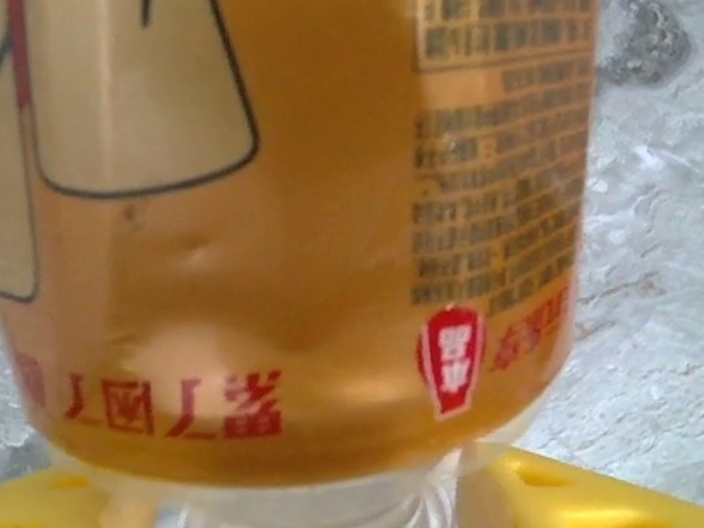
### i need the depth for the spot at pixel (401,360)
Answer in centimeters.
About 6.1 cm

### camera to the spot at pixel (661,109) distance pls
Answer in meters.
About 0.453 m

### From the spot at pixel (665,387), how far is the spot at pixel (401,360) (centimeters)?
About 31.2 cm

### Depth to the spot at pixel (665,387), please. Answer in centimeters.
About 33.4 cm

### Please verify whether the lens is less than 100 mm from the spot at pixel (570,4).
Yes

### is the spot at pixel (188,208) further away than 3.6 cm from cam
Yes

